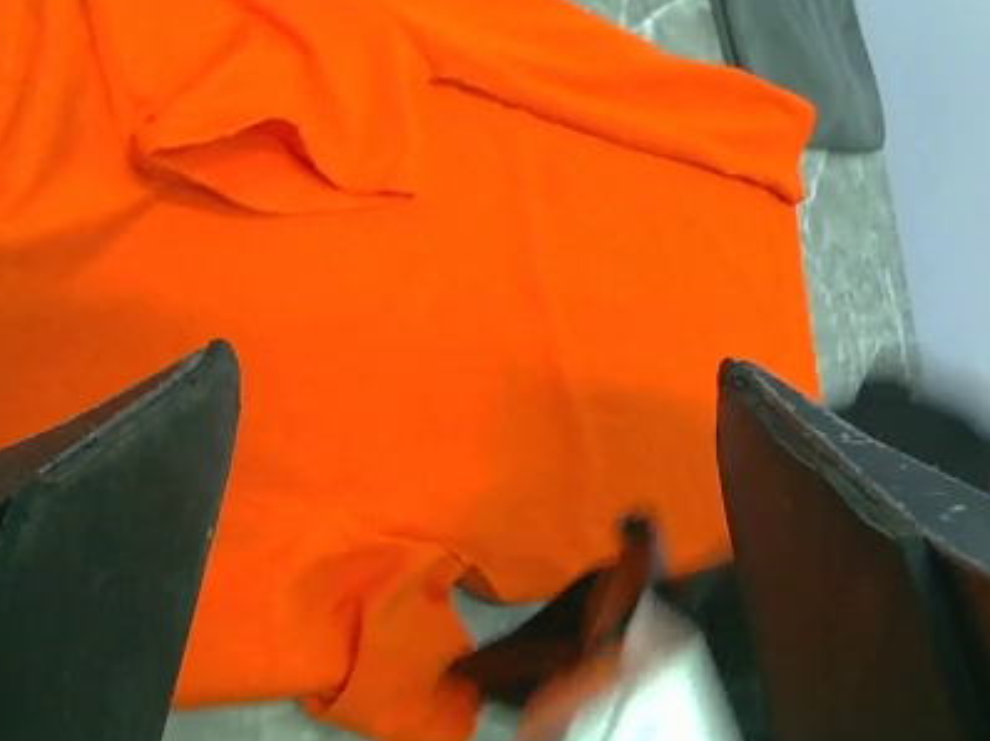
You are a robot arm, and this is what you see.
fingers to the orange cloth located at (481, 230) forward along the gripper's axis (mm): 253
